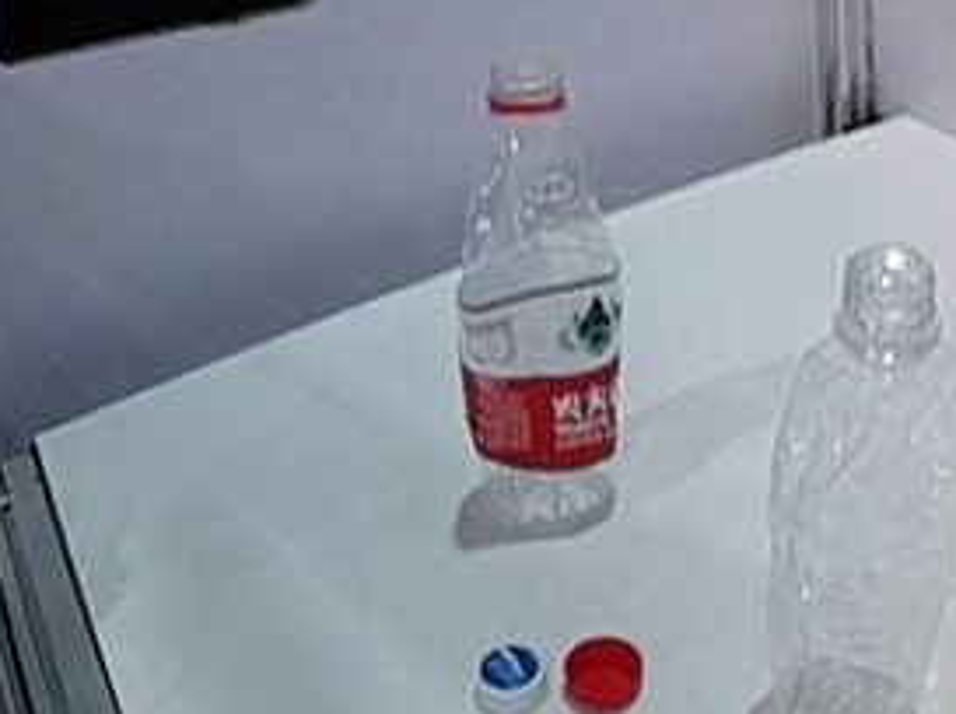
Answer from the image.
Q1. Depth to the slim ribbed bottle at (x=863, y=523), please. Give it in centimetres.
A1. 36.7 centimetres

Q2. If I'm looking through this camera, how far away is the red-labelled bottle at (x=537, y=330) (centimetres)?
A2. 51.4 centimetres

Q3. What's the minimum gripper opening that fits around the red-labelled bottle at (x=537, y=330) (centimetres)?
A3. 7.2 centimetres

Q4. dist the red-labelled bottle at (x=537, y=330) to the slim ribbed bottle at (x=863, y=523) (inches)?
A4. 7.5 inches

